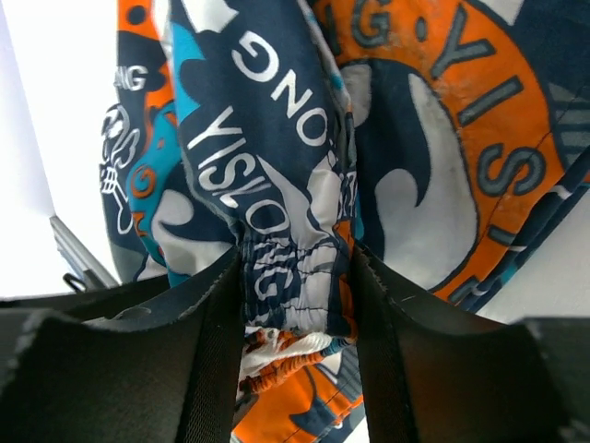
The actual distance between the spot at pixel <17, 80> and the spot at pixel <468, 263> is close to 74.6 cm.
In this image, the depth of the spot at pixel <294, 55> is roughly 12.2 cm.
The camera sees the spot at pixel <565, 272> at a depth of 11.6 cm.
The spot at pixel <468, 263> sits 13.1 cm from the camera.
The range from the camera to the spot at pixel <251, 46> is 12.4 cm.
